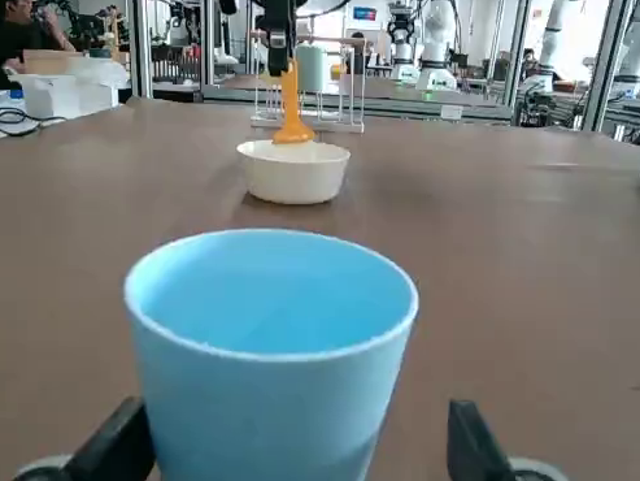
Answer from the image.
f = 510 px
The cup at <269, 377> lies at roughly 0.10m from the camera.
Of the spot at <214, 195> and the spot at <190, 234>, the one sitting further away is the spot at <214, 195>.
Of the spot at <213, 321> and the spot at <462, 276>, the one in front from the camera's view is the spot at <213, 321>.
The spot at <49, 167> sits 0.60m from the camera.
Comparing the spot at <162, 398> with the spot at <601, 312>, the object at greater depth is the spot at <601, 312>.
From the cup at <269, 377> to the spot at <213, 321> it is 0.06m.
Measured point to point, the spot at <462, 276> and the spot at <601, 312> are 0.09m apart.
